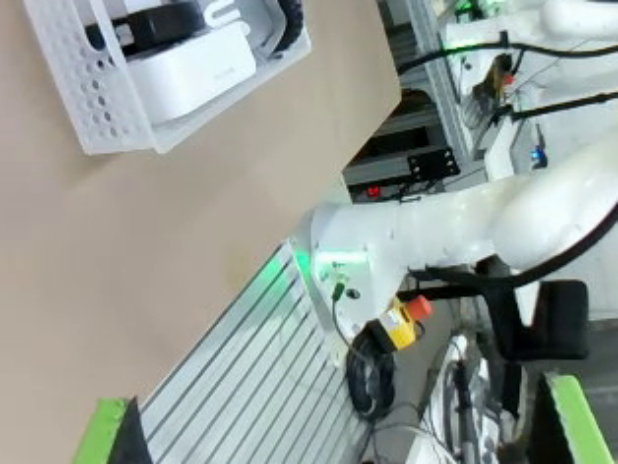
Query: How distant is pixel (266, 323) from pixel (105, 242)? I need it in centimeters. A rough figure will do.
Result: 47 cm.
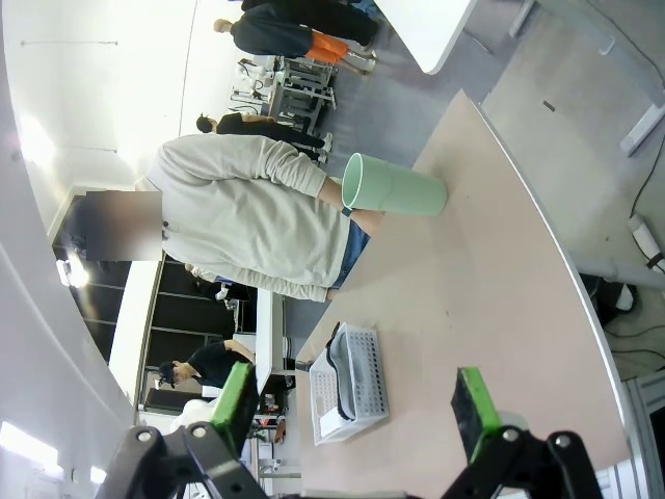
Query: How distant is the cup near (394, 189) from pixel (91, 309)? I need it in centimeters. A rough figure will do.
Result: 628 cm.
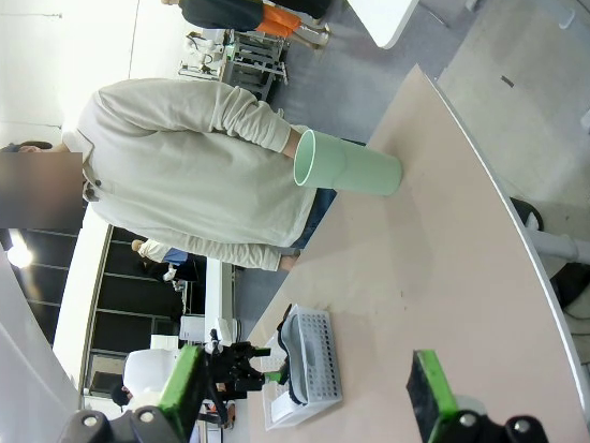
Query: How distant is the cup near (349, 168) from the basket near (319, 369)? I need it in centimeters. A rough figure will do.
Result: 38 cm.
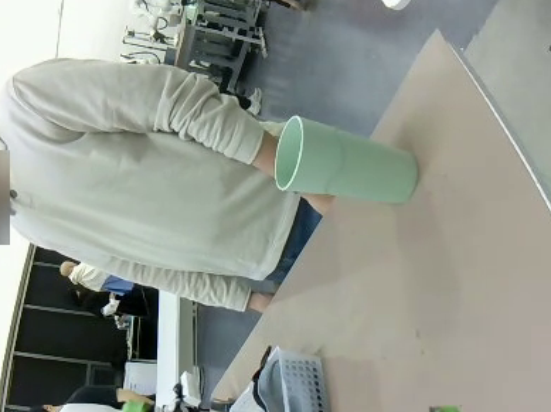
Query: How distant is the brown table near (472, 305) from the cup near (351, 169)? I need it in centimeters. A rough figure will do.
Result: 20 cm.
